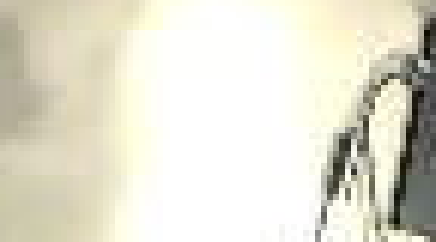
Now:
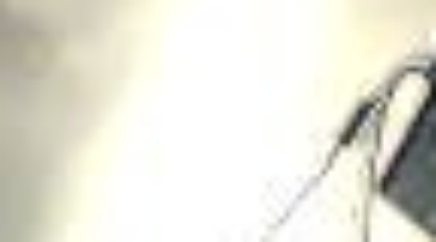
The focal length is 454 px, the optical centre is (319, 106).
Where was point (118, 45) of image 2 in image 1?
[24, 178]
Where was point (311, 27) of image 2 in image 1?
[252, 75]
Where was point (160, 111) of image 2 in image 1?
[101, 236]
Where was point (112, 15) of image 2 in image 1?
[5, 146]
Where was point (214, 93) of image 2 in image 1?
[160, 193]
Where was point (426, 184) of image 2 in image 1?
out of view
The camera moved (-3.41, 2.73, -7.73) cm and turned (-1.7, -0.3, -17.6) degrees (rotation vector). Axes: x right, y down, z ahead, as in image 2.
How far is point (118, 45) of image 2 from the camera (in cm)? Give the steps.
In image 1: (24, 178)
Lens distortion: too large to triangulate
Estimated depth ≈ 33.6 cm
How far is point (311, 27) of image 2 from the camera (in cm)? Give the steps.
In image 1: (252, 75)
Lens distortion: small
Without the rotation = (252, 75) rotated by (1.7, 0.3, 17.6) degrees = (269, 43)
Shift in x = 269 - 311 = -42 px
Pixels from centre = 269 - 319 = -50 px
Depth = (focal length · move right - pixels from centre · move ahead) / shift = (454 · (-3.41) - (-50) · (-7.73)) / (-42) = (-1548.14 - 386.5) / (-42) = -1934.64 / (-42) = 46.1 cm
